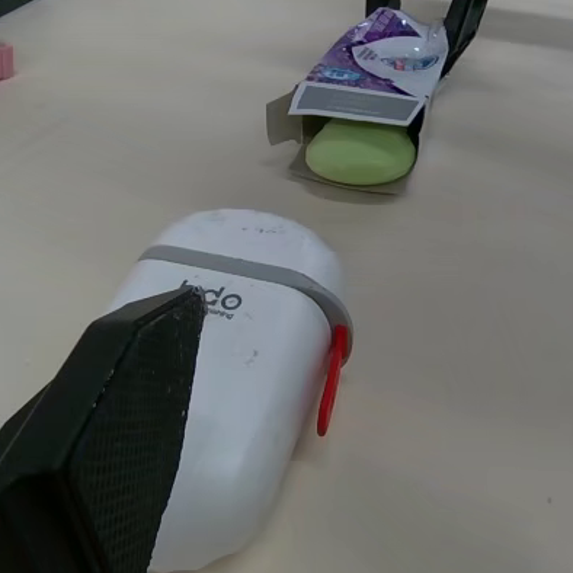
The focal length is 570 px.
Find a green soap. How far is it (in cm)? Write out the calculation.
Location: (359, 156)
Edge pixels: (306, 147), (414, 161)
Size in pixels = √((414 − 306)² + (161 − 147)²) = 109 px
Real size ≈ 5.3 cm
Distance from the camera = focal length × real size / size in pixels = 570 × 5.3 / 109 = 27.7 cm
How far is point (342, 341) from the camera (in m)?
0.18
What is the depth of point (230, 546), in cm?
13.5
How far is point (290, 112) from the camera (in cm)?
27.1
